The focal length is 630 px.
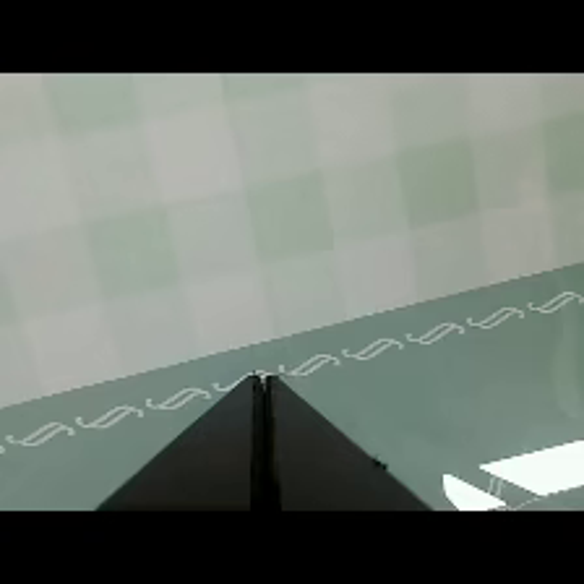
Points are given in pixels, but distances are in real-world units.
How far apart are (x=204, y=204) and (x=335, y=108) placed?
0.261 ft

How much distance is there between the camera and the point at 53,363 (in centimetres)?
31.1

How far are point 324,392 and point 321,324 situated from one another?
37 mm

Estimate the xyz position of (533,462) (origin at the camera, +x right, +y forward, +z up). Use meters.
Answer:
(0.152, 0.364, -0.094)

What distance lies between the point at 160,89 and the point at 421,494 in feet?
0.85

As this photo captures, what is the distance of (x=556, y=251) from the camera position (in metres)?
0.34

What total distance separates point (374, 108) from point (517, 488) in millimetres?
232

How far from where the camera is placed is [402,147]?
317 mm

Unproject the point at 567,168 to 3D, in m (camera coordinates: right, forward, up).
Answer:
(0.157, 0.333, 0.071)

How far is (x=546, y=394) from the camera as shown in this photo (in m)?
0.36

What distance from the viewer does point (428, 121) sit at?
316mm

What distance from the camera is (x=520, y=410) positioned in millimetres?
357

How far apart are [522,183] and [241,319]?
0.17m

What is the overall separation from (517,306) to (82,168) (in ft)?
0.78

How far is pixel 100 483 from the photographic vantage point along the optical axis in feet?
1.07

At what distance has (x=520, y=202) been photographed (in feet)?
1.09

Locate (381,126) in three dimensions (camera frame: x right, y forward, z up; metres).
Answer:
(0.055, 0.313, 0.088)

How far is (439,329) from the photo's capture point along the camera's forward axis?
1.116 ft
